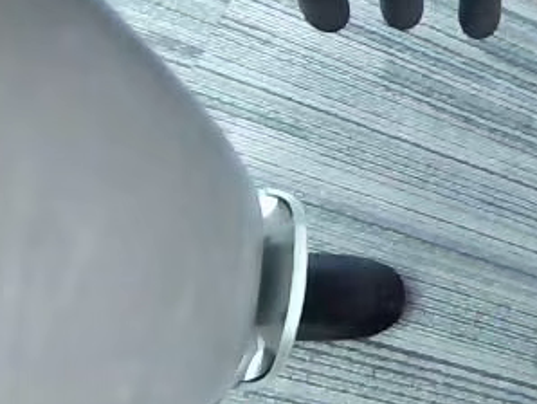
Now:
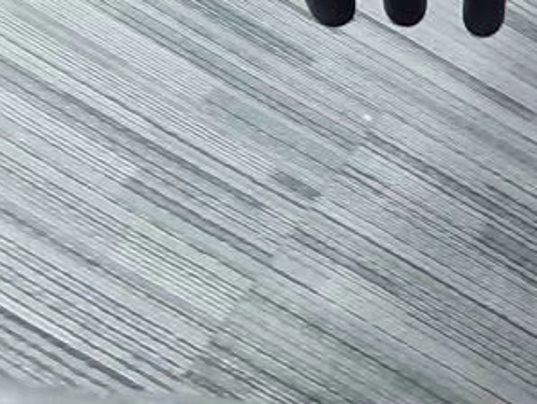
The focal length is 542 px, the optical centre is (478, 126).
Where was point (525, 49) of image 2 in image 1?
out of view
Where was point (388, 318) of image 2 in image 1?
[302, 161]
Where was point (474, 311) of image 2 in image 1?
[387, 143]
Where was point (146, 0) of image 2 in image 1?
out of view
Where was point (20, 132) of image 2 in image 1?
out of view
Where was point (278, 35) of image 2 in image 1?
out of view
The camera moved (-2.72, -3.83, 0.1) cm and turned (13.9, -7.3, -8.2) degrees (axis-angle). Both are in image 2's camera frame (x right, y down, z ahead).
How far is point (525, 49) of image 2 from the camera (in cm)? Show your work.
Match in image 1: out of view, so can't triangulate
Depth ≈ 65.7 cm
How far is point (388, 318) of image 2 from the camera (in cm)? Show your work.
Match in image 1: (302, 161)
Lens distortion: small
Corrected for the turn = (302, 161) rotated by (-13.9, 7.3, 8.2) degrees = (358, 273)
Shift in y = 273 − 318 = -45 px
Pixels from centre = 273 − 126 = 147 px
Depth = (focal length × move down − pixels from centre × move ahead) ÷ shift = (542 × (-3.83) − 147 × 0.1) ÷ (-45) = (-2075.86 − 14.7) ÷ (-45) = -2090.56 ÷ (-45) = 46.5 cm
